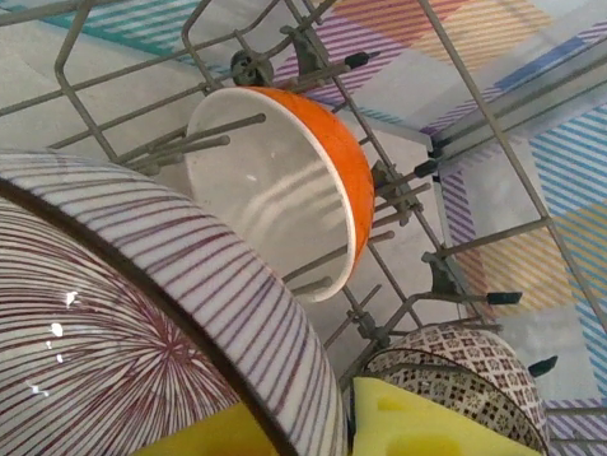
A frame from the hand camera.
Taking 0.69 m as the threshold, is the brown-patterned bowl near (466, 357) beyond it from the camera?
No
What is the distance between the brown-patterned bowl near (466, 357) and point (55, 443), measured point to point (meters)? Leave out the unit.
0.215
For this photo, is point (484, 10) or point (528, 57) closer to the camera?
point (484, 10)
Can you tell how far point (504, 259) is from the camera (meters)? Leave out the unit.
0.535
Give the 3D distance separating point (484, 10) and point (528, 57). I need it in meters. Leave out the unit.
0.098
Depth estimate for point (223, 431), please. I need it in meters. Leave out the unit.
0.072
Given point (173, 43) and point (55, 443), return the one closer to the camera.
point (55, 443)
From this vantage point, how far off is point (381, 424) (meters)? Leave out the unit.
0.072
